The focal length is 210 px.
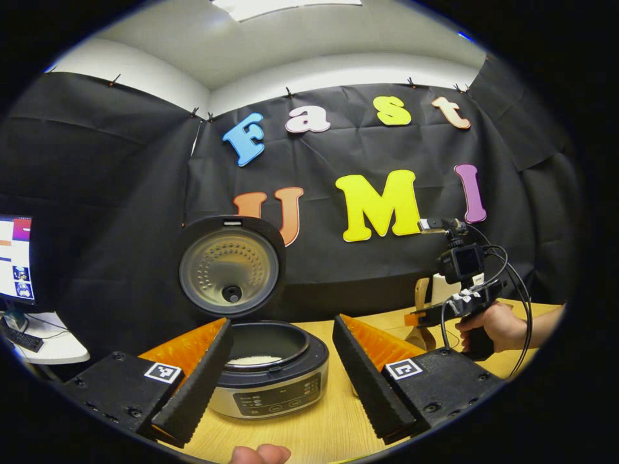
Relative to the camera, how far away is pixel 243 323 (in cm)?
36.2

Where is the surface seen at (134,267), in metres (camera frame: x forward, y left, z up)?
(0.610, 0.725, -0.169)

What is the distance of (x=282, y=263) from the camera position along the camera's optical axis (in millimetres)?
409

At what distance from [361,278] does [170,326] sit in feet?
2.848

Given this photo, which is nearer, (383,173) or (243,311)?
(243,311)

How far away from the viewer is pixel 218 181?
36.68 inches

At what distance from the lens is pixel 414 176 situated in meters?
0.757

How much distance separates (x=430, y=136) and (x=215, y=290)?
3.540ft

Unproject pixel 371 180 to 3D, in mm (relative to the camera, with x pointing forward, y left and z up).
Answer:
(802, -264, 243)

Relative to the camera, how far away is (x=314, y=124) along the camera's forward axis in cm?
89.2

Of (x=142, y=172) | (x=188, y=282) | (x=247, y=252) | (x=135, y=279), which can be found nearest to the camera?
(x=188, y=282)

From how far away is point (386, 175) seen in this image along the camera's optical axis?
0.788 m

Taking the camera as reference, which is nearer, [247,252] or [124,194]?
[247,252]

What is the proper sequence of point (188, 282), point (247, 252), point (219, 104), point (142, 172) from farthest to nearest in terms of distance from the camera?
point (219, 104) → point (142, 172) → point (247, 252) → point (188, 282)

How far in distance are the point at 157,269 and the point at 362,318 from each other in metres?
0.899

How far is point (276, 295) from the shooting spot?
0.417 meters

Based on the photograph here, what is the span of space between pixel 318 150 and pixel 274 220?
1.376ft

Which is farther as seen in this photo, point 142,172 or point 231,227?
point 142,172

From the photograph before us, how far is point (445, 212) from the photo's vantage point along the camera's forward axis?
704 mm

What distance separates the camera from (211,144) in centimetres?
99.0

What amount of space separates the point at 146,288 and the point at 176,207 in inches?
18.58

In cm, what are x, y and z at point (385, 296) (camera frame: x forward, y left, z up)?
(74.0, -31.1, -28.6)

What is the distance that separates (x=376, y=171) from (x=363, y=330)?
0.814 m
